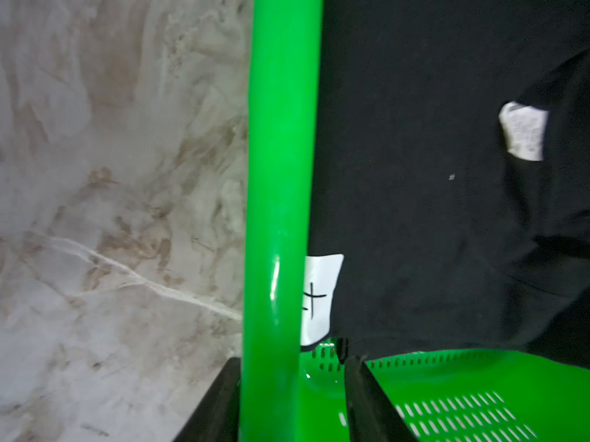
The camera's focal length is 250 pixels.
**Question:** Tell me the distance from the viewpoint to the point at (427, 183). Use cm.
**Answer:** 13.4cm

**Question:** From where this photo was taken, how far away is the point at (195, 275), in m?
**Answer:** 0.151m

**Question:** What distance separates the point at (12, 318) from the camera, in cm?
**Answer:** 13.6cm

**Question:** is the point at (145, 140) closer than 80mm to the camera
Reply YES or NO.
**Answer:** NO

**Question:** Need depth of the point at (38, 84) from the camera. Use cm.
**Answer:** 12.6cm

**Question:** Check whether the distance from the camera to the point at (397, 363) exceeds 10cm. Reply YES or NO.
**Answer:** YES

